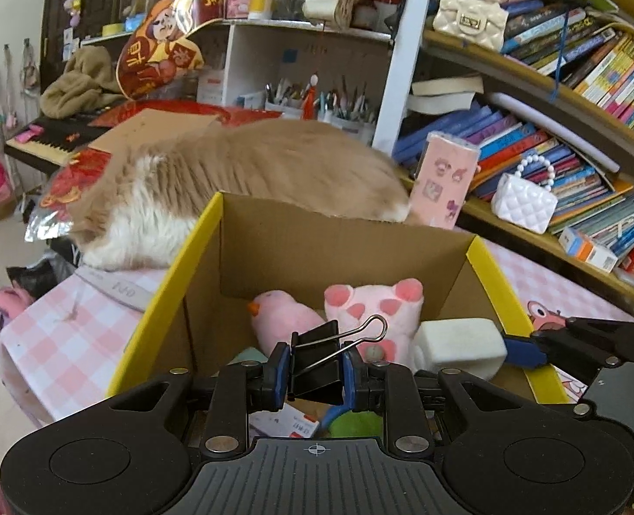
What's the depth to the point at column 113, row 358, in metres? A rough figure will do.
About 0.24 m.
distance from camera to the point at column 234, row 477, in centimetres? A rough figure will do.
About 5 cm.
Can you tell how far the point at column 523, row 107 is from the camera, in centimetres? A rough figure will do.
About 45 cm.
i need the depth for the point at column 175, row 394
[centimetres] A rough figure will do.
About 8 cm.
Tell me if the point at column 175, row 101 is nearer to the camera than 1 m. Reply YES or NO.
YES.
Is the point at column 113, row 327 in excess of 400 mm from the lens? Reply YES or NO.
NO.
